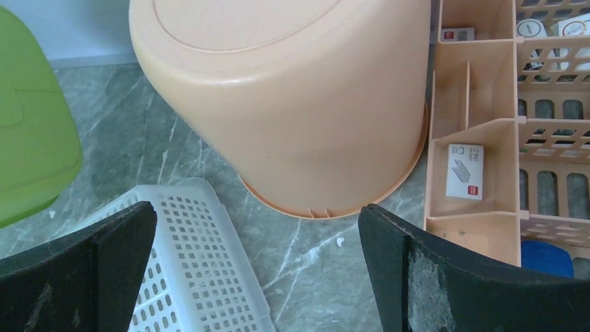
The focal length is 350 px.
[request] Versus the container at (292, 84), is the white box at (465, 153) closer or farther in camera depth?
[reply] farther
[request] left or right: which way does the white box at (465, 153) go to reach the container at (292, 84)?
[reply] left
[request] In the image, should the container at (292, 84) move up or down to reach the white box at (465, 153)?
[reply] down
